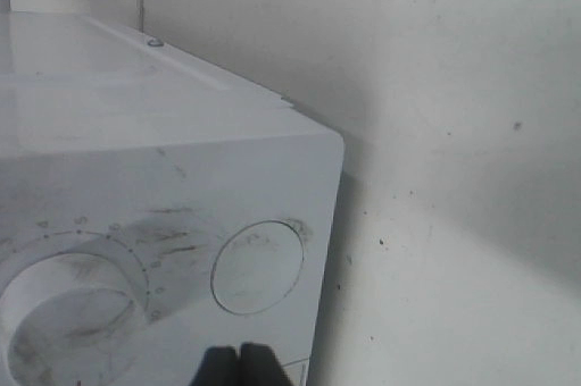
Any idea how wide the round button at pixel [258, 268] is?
~3.6 cm
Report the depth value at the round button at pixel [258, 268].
~19.1 cm
